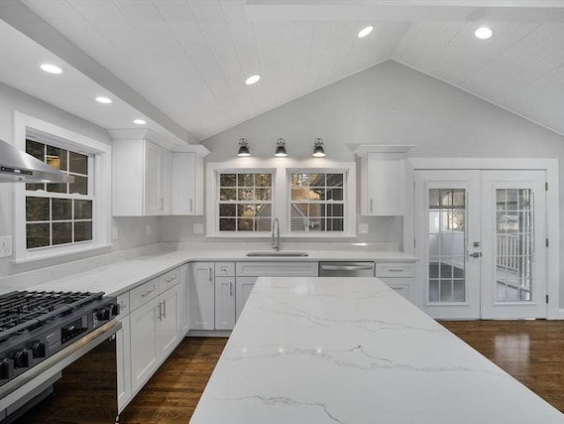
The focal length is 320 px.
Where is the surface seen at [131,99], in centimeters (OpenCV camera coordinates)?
(-114, -85, 244)

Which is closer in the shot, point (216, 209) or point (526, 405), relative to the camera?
point (526, 405)

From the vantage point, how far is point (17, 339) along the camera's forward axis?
1.26 m

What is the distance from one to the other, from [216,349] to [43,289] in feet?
5.81

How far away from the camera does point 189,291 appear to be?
11.5ft

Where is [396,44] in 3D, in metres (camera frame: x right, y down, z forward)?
(1.38, -2.01, 3.85)

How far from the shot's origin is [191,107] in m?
3.14

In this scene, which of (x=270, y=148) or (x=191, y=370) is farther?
(x=270, y=148)

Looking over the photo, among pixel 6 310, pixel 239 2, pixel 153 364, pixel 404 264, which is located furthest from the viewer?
pixel 404 264

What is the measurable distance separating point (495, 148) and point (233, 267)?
12.0 ft

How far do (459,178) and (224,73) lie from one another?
10.5 ft

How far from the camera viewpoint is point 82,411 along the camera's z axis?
1.55m

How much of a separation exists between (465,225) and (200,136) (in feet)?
11.8

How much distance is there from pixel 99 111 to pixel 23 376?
6.51ft

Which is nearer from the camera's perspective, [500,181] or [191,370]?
[191,370]

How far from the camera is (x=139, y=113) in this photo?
8.53 feet

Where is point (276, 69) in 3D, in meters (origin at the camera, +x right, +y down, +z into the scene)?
(-0.06, -1.37, 3.09)

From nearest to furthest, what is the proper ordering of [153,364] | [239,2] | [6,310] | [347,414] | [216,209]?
[347,414] → [6,310] → [239,2] → [153,364] → [216,209]

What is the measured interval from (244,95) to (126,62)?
1455 millimetres

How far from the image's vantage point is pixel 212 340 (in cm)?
355

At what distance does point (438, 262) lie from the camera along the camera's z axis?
416cm

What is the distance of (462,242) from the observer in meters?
4.16

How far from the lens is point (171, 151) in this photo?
3.85m
